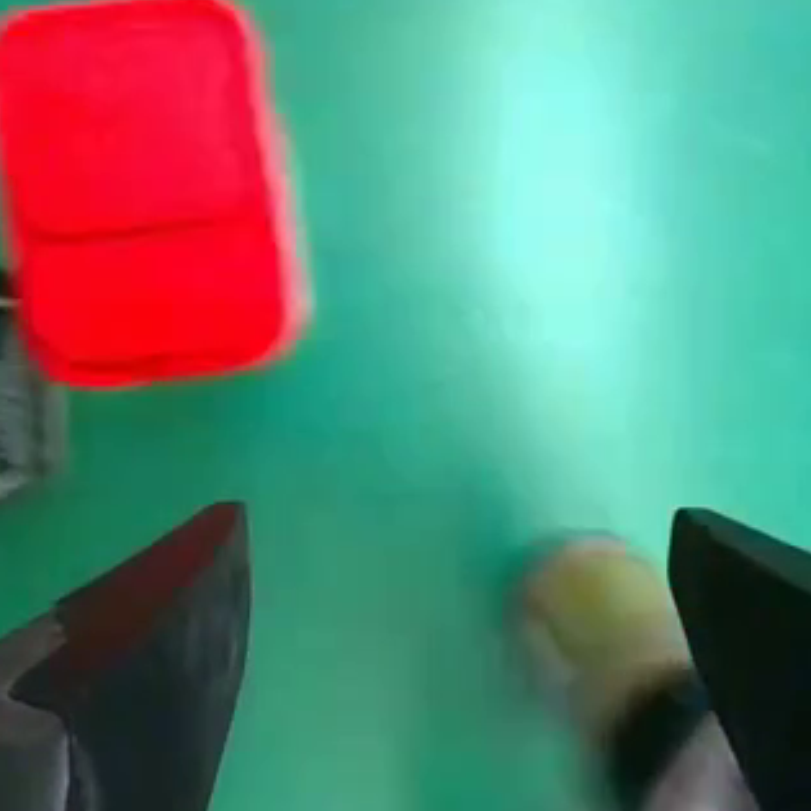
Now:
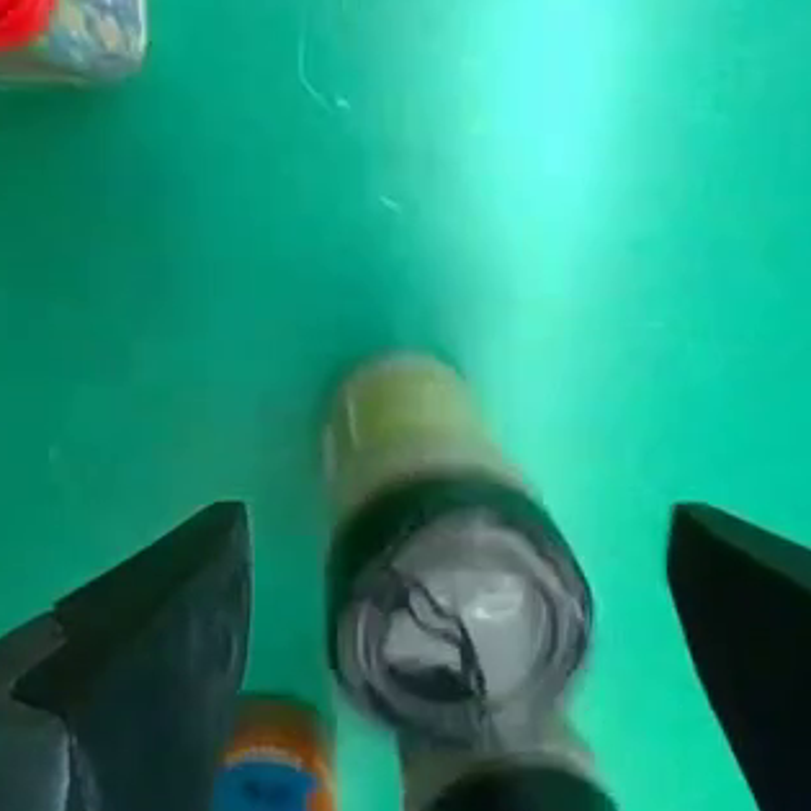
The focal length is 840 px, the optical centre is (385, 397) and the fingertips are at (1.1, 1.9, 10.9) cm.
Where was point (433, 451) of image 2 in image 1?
[662, 643]
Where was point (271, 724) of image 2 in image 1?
out of view
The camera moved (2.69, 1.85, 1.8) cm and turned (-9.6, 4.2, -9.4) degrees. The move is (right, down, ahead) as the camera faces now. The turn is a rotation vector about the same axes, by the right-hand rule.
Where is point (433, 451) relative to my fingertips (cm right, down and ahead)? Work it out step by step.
In image 1: (662, 643)
Lens distortion: small
Without the rotation = (662, 643) rotated by (9.6, -4.2, 9.4) degrees = (557, 528)
Shift in x = 557 - 433 = 124 px
Pixels from centre = 557 - 385 = 172 px
Depth = (focal length · move right - pixels from centre · move ahead) / shift = (840 · 2.69 - 172 · 1.8) / 124 = (2259.6 - 309.6) / 124 = 1950 / 124 = 15.7 cm
Right of the camera = (x - centre x) · depth / focal length = (433 - 385) · 15.7 / 840 = 0.9 cm
Down from the camera = (y - centre y) · depth / focal length = (451 - 397) · 15.7 / 840 = 1.0 cm
From the fingertips = (right, down, depth) - fingertips = (0.9, 1.0, 15.7) - (1.1, 1.9, 10.9) = (-0.2, -0.9, 4.8) cm
Between the fingers? no
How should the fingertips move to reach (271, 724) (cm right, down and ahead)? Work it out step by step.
In image 1: out of view, so can't triangulate
Depth by eye ≈ 24.0 cm
Right of the camera = (x - centre x) · depth / focal length = (271 - 385) · 24.0 / 840 = -3.3 cm
Down from the camera = (y - centre y) · depth / focal length = (724 - 397) · 24.0 / 840 = 9.3 cm
From the fingertips = (right, down, depth) - fingertips = (-3.3, 9.3, 24.0) - (1.1, 1.9, 10.9) = (-4.4, 7.4, 13.1) cm
Between the fingers? no
